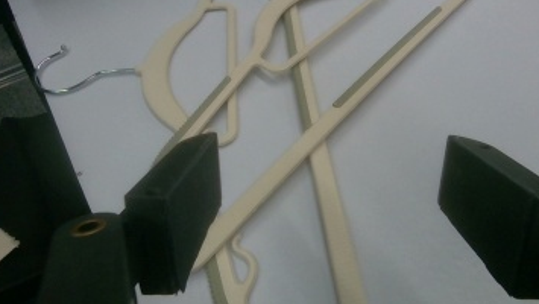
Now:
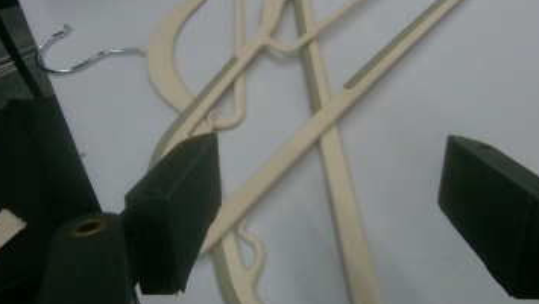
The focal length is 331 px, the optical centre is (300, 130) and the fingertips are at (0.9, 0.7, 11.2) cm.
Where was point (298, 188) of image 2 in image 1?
[289, 203]
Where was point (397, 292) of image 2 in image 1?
[385, 303]
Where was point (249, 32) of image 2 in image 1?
[242, 53]
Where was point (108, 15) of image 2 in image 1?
[105, 36]
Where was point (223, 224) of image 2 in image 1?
[218, 238]
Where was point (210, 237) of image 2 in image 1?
[206, 248]
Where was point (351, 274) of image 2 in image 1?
[341, 287]
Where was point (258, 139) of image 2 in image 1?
[251, 156]
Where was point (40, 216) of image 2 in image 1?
[33, 238]
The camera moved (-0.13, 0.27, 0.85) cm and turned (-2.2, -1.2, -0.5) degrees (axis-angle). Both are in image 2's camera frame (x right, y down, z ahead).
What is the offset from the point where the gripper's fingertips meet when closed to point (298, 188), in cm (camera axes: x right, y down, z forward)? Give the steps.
Same point in image 1: (289, 203)
Lens distortion: small
Corrected for the turn = (289, 203) rotated by (2.2, 1.2, 0.5) degrees = (295, 190)
Parallax in x = 295 − 298 = -3 px, too small to triangulate
Estimated depth ≈ 18.5 cm
Right of the camera = (x − centre x) × depth / focal length = (298 − 300) × 18.5 / 331 = -0.1 cm
Down from the camera = (y − centre y) × depth / focal length = (188 − 130) × 18.5 / 331 = 3.2 cm
Offset = (right, down, depth) − fingertips = (-0.1, 3.2, 18.5) − (0.9, 0.7, 11.2) = (-1.0, 2.5, 7.3) cm
Between the fingers? no
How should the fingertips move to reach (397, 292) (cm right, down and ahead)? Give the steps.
Same point in image 1: (385, 303)
Lens distortion: small
Corrected for the turn = (385, 303) rotated by (2.2, 1.2, 0.5) degrees = (389, 289)
Parallax in x = 389 − 397 = -8 px, too small to triangulate
Estimated depth ≈ 15.5 cm
Right of the camera = (x − centre x) × depth / focal length = (397 − 300) × 15.5 / 331 = 4.5 cm
Down from the camera = (y − centre y) × depth / focal length = (292 − 130) × 15.5 / 331 = 7.6 cm
Offset = (right, down, depth) − fingertips = (4.5, 7.6, 15.5) − (0.9, 0.7, 11.2) = (3.6, 6.9, 4.3) cm
Between the fingers? no
